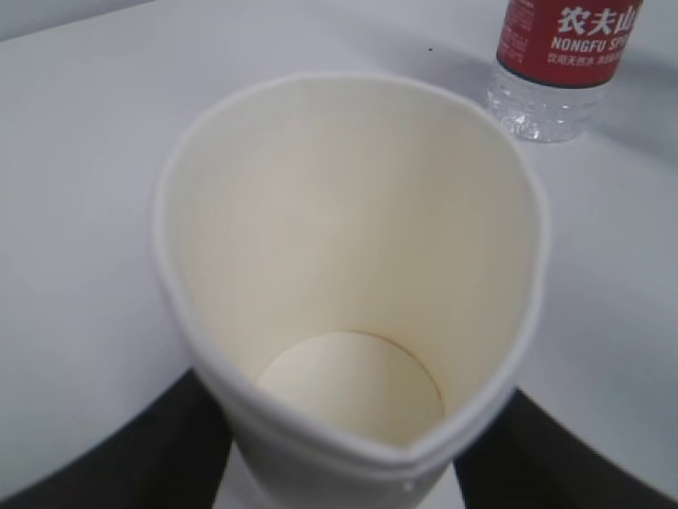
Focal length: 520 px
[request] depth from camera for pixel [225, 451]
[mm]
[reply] 109 millimeters
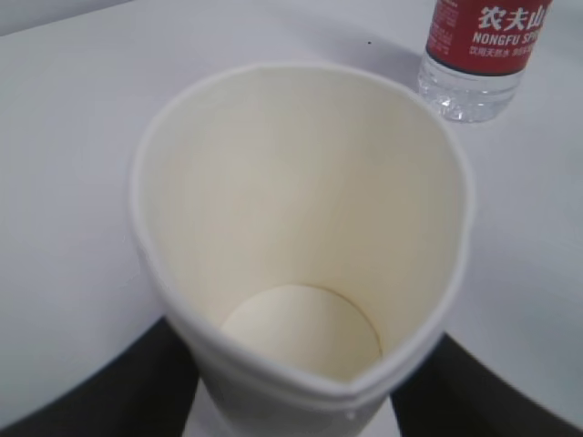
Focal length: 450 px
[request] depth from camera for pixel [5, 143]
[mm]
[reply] 259 millimeters
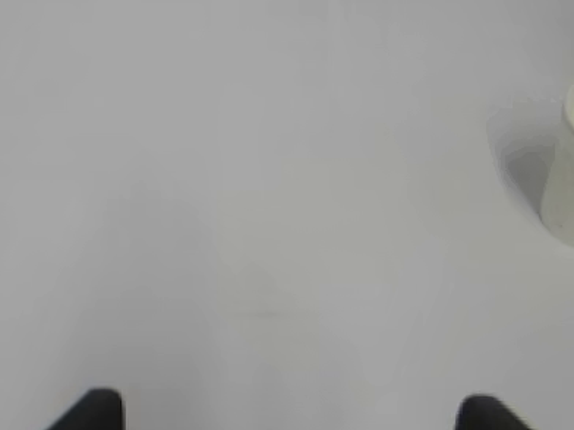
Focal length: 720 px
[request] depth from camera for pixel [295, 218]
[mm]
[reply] 444 millimeters
